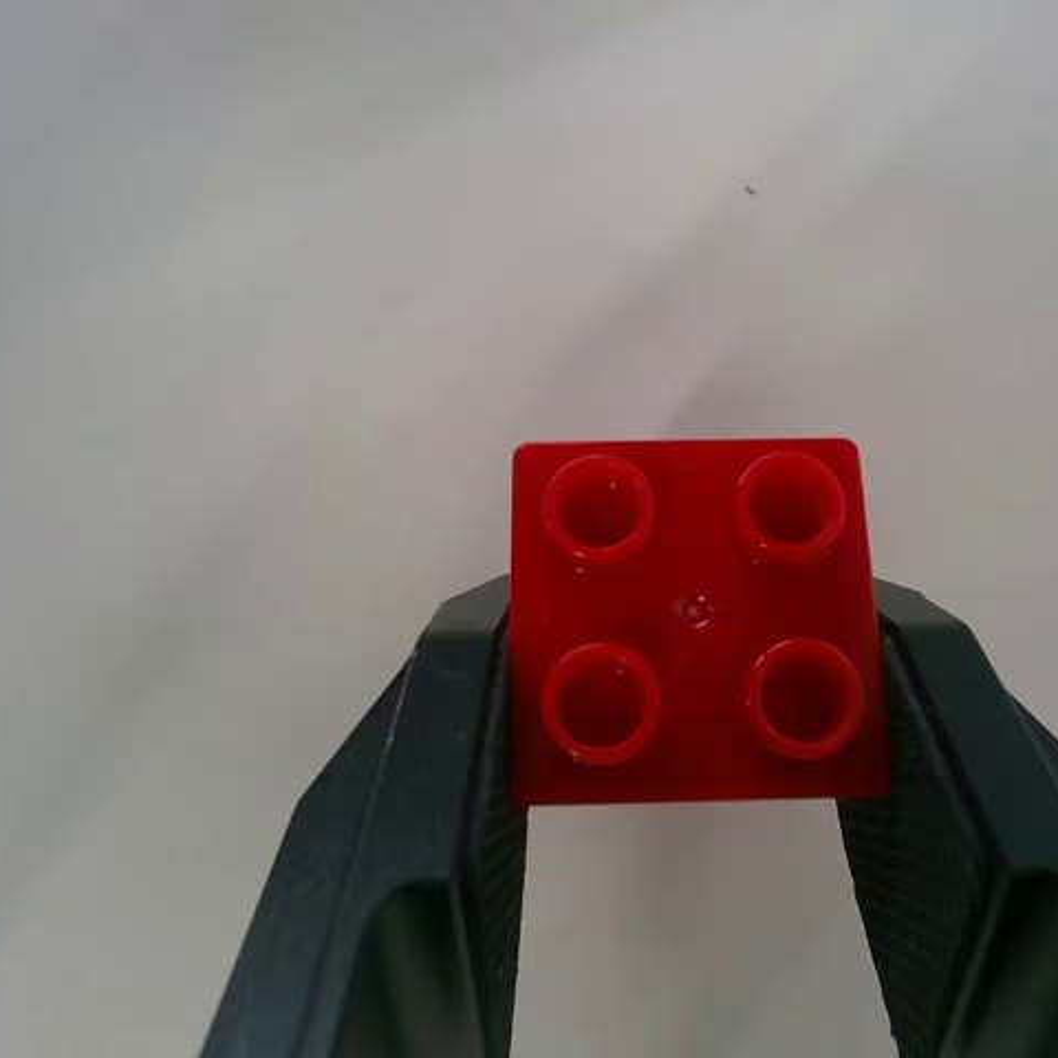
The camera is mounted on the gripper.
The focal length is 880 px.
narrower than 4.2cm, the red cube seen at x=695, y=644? Yes.
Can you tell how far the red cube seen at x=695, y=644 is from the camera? Around 7.5cm.
